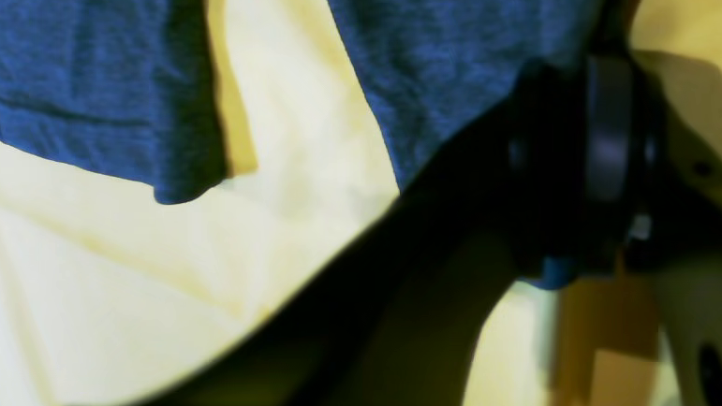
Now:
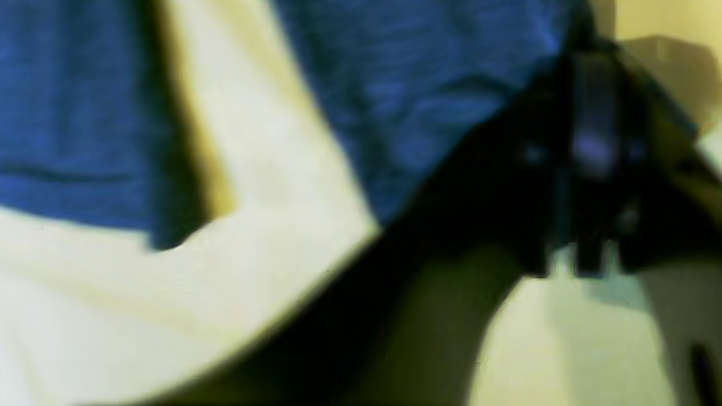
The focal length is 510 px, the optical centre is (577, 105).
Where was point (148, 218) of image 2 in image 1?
[161, 168]
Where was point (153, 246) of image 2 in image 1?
[163, 198]
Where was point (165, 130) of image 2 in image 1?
[183, 76]
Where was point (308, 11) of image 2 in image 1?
out of view
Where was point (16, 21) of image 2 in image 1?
out of view
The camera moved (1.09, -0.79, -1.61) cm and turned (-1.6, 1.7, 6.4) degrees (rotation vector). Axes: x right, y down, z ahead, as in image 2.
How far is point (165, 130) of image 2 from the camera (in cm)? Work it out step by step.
Same point in image 1: (183, 76)
Lens distortion: small
With the camera's turn undone = (183, 76) rotated by (1.6, -1.7, -6.4) degrees = (156, 107)
Parallax in y = 107 - 130 = -23 px
Pixels from centre = 107 - 105 = 2 px
Depth = (focal length * move down - pixels from centre * move ahead) / parallax = (510 * (-0.79) - 2 * (-1.61)) / (-23) = (-402.9 - (-3.22)) / (-23) = -399.68 / (-23) = 17.4 cm
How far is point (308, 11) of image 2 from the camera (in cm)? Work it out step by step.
Same point in image 1: out of view, so can't triangulate
Depth by eye ~ 14.3 cm
